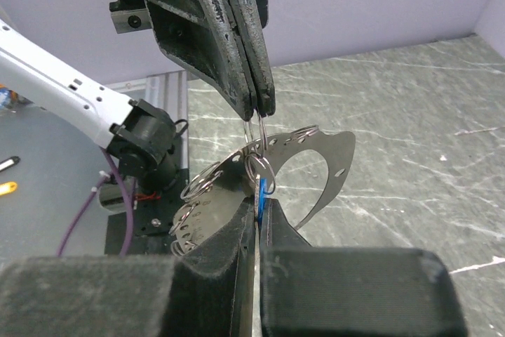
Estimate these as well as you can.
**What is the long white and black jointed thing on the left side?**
A robot arm.

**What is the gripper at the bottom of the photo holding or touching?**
It seems to be gripping a thin object with a bright blue part, near some metal rings.

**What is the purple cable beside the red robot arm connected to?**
The arm is white and black, not red.

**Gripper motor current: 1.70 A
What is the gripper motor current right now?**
The gripper motor current is 1.70 A.

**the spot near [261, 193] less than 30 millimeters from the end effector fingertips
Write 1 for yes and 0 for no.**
1

